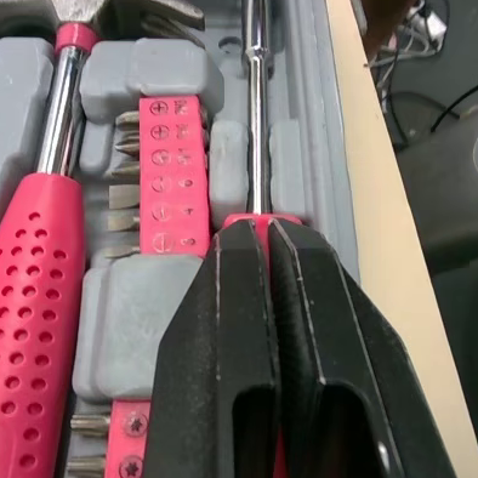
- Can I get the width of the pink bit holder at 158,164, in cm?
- 1.6 cm
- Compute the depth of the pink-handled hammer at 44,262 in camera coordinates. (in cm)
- 10.3 cm
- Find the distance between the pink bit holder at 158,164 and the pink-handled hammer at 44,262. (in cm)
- 3.6 cm
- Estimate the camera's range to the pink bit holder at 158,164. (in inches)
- 4.6 in
